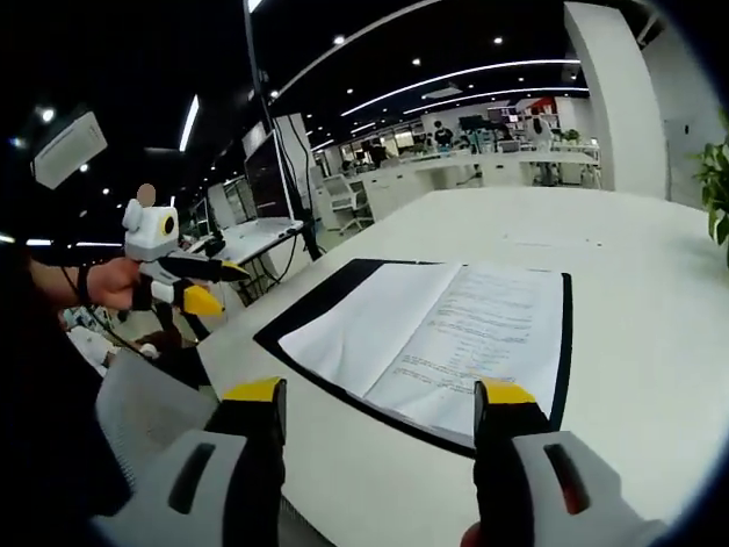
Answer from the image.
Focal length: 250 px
[INFO] the spot at x=383, y=372 or the spot at x=426, y=93 in front: spot at x=383, y=372
[INFO] the spot at x=399, y=244 or the spot at x=409, y=218 in front: spot at x=399, y=244
[INFO] distance from the spot at x=383, y=372 to the spot at x=510, y=102 (m): 7.51
[INFO] depth to the spot at x=448, y=102 (m): 4.80
[INFO] range to the spot at x=392, y=142 (m): 5.08
[INFO] the spot at x=510, y=102 z distance from camera (m): 4.57
[INFO] distance the spot at x=426, y=93 to the spot at x=392, y=142 (m): 1.66
